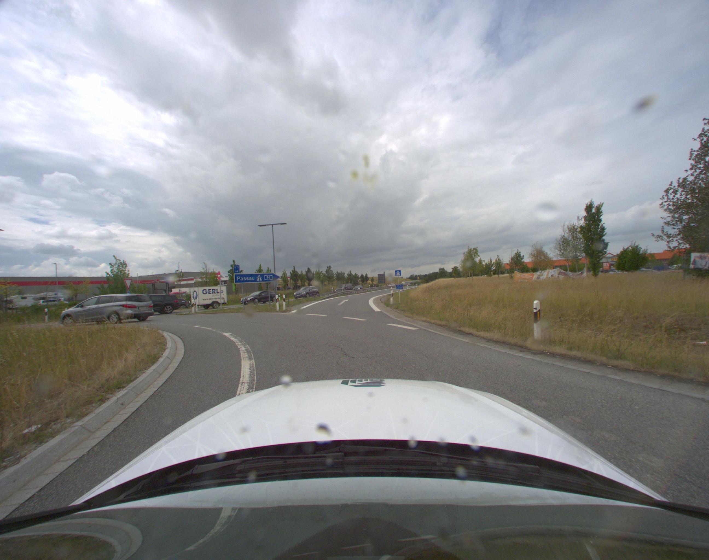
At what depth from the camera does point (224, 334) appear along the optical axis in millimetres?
8549

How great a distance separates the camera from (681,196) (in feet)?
49.7

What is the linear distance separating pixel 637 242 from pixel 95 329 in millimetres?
53048

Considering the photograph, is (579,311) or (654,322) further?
(579,311)

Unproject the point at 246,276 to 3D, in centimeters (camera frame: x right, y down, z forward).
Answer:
(-873, -14, 2053)

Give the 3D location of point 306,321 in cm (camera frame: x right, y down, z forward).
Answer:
(-216, 175, 1082)

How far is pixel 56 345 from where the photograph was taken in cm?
686

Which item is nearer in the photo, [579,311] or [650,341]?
[650,341]

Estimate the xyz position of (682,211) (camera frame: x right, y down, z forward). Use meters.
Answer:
(18.16, -3.70, 14.93)

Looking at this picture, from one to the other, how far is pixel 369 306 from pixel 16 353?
1416 cm

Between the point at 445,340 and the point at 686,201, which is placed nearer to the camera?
the point at 445,340

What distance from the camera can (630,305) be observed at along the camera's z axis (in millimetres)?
7581

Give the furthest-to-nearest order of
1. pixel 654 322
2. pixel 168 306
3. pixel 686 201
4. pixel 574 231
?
1. pixel 574 231
2. pixel 168 306
3. pixel 686 201
4. pixel 654 322

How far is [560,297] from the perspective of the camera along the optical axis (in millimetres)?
9839

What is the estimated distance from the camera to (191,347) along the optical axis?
6786mm

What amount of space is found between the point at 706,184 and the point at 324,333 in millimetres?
19322

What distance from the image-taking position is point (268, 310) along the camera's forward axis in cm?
1774

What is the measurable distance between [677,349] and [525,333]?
226 cm

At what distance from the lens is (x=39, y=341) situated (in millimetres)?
6928

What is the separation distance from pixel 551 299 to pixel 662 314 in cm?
343

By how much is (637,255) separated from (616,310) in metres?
40.0

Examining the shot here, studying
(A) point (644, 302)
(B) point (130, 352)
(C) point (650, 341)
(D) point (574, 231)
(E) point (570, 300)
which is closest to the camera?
(C) point (650, 341)

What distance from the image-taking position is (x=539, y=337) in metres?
5.84
